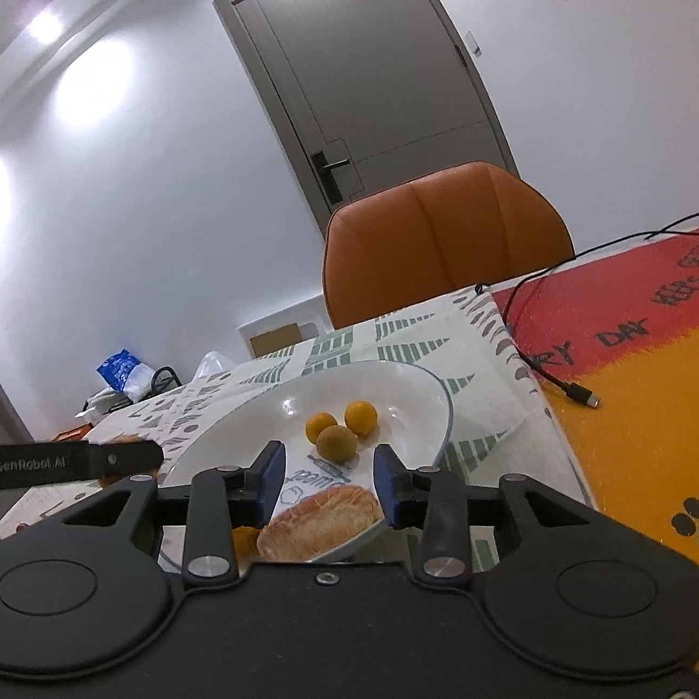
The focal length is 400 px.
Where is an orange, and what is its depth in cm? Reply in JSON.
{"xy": [362, 418], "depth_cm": 27.7}
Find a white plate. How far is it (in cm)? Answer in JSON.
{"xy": [413, 404], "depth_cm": 25.9}
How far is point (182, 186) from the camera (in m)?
1.659
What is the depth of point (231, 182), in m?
1.629
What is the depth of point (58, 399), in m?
2.274
